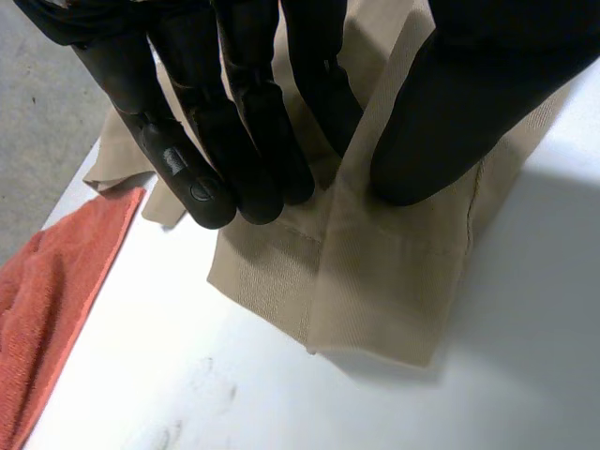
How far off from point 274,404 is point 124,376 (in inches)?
4.87

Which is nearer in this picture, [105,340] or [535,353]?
[535,353]

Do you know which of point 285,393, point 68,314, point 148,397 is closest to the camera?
point 285,393

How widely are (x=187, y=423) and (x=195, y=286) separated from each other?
0.075 m

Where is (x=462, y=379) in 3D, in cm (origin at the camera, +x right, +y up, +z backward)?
(5.2, -4.9, -11.9)

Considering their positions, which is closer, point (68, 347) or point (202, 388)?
point (202, 388)

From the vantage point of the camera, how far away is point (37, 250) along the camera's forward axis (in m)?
0.425

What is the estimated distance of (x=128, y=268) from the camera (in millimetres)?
285

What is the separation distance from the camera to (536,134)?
0.135 meters

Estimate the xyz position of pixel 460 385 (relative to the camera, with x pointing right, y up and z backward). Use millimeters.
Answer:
(52, -51, -118)

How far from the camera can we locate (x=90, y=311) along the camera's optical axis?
296 millimetres

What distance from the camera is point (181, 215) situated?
269 mm

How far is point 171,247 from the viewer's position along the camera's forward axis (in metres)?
0.259

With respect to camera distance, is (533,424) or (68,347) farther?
(68,347)

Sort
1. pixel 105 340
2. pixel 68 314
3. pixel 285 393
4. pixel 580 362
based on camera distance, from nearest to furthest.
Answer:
pixel 580 362, pixel 285 393, pixel 105 340, pixel 68 314

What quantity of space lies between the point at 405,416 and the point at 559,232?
3.14 inches

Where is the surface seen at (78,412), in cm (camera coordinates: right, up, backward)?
(-15.2, -12.6, -24.9)

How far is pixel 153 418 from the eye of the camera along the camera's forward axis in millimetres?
194

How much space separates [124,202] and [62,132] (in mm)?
354

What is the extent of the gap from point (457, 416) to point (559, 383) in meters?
0.031

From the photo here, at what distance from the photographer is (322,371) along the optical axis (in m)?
0.148

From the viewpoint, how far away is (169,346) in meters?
0.212

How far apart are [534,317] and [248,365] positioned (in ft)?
0.389
